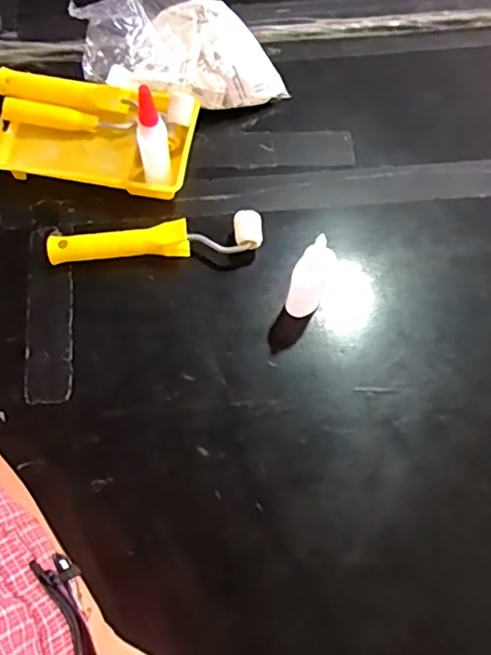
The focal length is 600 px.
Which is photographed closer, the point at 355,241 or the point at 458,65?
the point at 355,241

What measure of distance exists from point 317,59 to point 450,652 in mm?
573

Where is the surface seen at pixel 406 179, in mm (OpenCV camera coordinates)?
(165, -152, 612)

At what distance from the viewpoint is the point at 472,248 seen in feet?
1.941

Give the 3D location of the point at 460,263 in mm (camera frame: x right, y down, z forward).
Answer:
(207, -63, 586)

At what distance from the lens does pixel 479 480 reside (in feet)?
1.682

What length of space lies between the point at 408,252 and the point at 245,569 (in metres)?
0.324

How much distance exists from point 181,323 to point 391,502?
0.771 feet

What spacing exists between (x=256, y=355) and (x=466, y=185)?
28.1cm

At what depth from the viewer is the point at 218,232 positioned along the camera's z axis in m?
0.590

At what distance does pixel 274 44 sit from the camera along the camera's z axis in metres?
0.656

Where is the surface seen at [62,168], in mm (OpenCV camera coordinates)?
(-187, -161, 593)

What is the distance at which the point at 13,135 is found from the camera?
589mm

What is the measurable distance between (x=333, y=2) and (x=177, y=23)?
0.211m

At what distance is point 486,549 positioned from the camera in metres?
0.495

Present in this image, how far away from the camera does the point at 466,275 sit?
0.580 meters

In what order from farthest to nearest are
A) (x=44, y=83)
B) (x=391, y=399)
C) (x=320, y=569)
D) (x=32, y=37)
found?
(x=32, y=37) > (x=44, y=83) > (x=391, y=399) > (x=320, y=569)

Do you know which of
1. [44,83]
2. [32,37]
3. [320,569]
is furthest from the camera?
[32,37]

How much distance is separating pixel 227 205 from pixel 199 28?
192mm

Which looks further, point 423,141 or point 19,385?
point 423,141

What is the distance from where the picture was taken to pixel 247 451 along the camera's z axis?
51.9 centimetres

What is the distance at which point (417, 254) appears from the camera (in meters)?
0.588

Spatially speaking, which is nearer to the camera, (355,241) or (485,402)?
(485,402)
